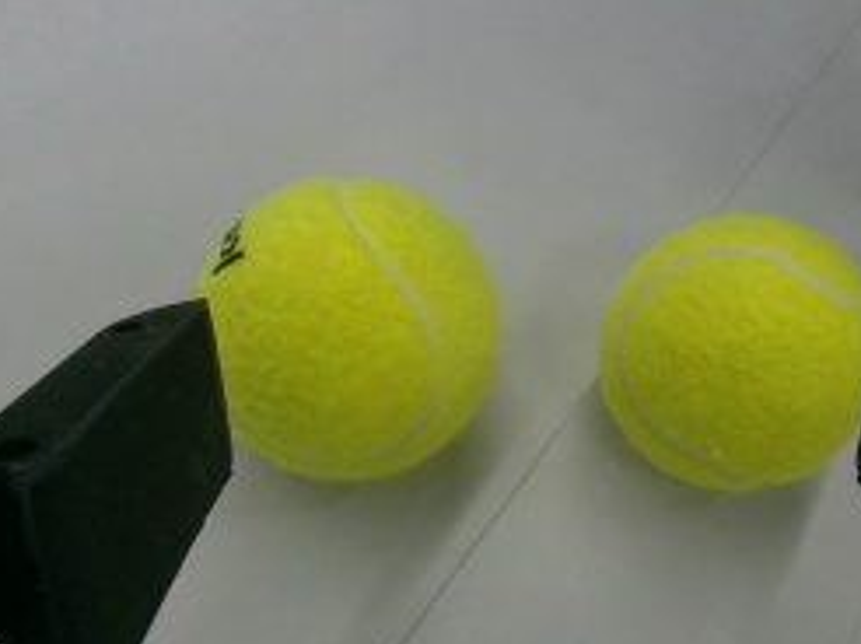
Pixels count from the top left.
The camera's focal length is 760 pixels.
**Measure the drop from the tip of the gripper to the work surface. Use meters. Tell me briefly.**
To bring its tips level with the work surface, the hand must descend 0.088 meters.

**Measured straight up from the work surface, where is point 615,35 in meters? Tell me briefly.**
Measured up from the work surface, point 615,35 is at 0.000 meters.

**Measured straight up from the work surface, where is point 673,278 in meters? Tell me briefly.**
Relative to the work surface, the height of point 673,278 is 0.055 meters.

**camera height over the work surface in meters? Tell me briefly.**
The camera is 0.177 meters above the work surface.

